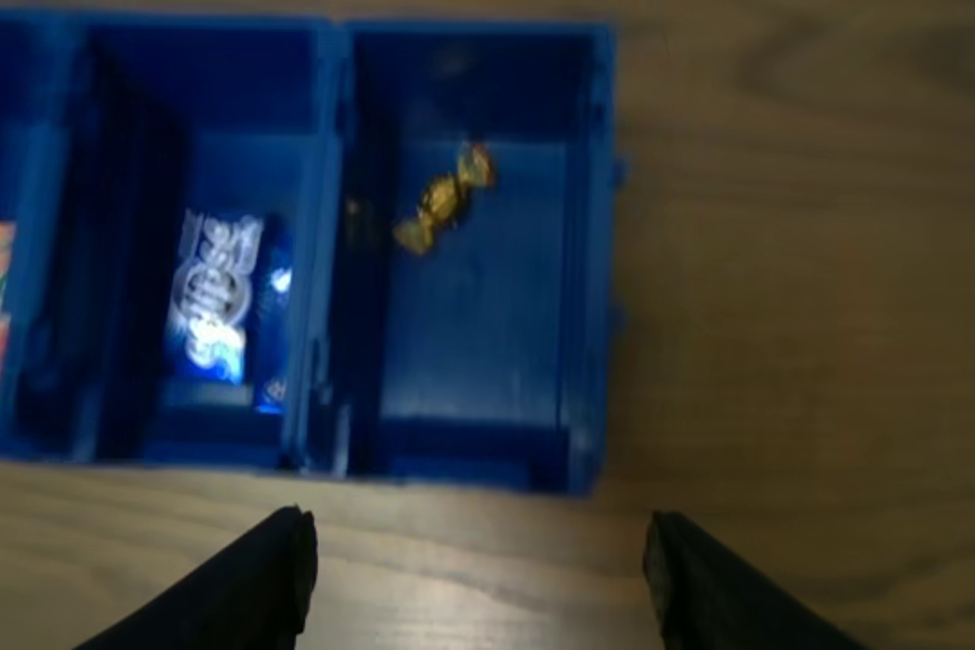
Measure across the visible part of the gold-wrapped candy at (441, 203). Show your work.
True size ~ 5.8 cm
Opposite edges: (403, 244), (488, 155)
Size in pixels = sqrt((488 - 403)**2 + (244 - 155)**2) = 123 px
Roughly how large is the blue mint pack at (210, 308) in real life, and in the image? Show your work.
True size ~ 7.3 cm
Opposite edges: (202, 377), (223, 213)
Size in pixels = sqrt((223 - 202)**2 + (377 - 213)**2) = 165 px
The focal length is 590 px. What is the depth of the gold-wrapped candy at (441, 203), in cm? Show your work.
Depth = focal length * true size / size in pixels = 590 * 5.8 / 123 = 27.8 cm
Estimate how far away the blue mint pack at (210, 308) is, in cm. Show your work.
Depth = focal length * true size / size in pixels = 590 * 7.3 / 165 = 26.1 cm
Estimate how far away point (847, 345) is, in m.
0.271
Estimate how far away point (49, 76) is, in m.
0.210
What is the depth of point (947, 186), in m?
0.282
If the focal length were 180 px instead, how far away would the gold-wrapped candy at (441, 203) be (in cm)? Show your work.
Depth = focal length * true size / size in pixels = 180 * 5.8 / 123 = 8.5 cm
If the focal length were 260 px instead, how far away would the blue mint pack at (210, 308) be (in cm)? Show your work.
Depth = focal length * true size / size in pixels = 260 * 7.3 / 165 = 11.5 cm
